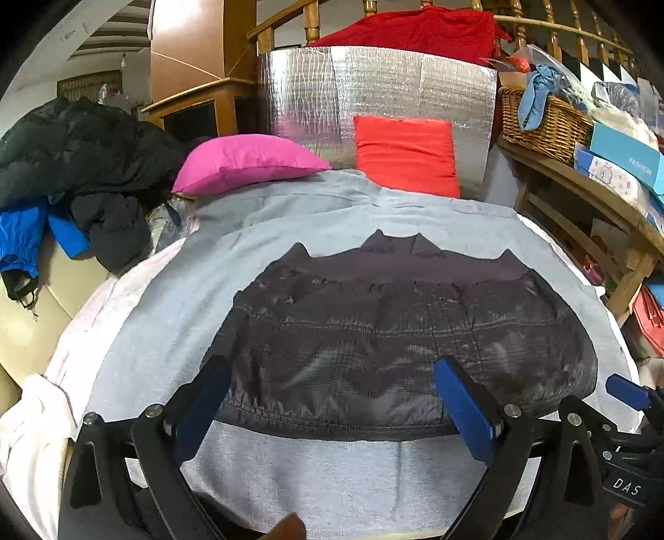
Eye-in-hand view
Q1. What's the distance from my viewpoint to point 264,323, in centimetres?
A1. 29.5 cm

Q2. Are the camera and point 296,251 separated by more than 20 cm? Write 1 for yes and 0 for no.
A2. 1

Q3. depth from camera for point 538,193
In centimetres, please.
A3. 84.1 cm

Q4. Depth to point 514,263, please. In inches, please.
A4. 13.8 in

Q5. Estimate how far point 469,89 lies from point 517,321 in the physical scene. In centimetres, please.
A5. 100.5 cm

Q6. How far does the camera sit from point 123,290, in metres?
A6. 0.429 m

